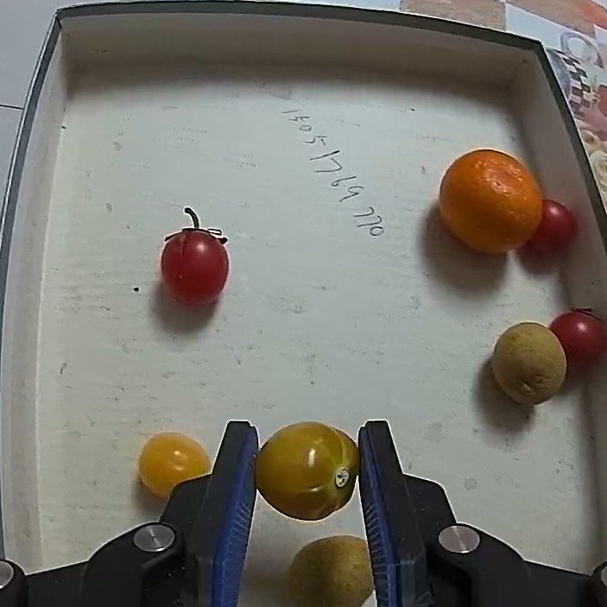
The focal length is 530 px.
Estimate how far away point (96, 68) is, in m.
0.196
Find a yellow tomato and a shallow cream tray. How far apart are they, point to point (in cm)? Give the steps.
Yellow tomato: pixel (305, 471), depth ≈ 10.8 cm
Shallow cream tray: pixel (294, 12), depth ≈ 18.8 cm
Difference in the image plane ≈ 14.9 cm
Depth difference = 18.8 − 10.8 = 8.0 cm
Distance = √(difference in the image plane² + depth difference²) = √(14.9² + 8.0²) = 16.9 cm
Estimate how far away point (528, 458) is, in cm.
17.7
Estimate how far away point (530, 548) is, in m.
0.166
